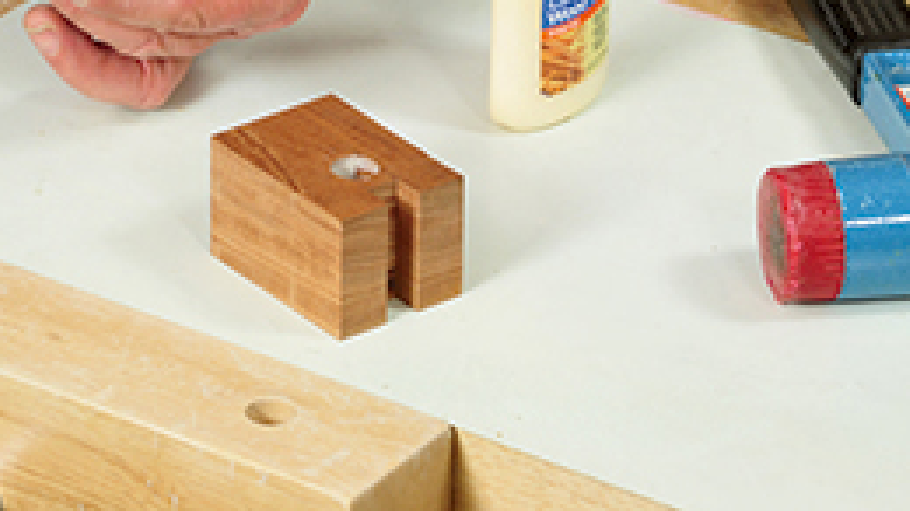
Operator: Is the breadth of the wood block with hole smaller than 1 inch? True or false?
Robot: false
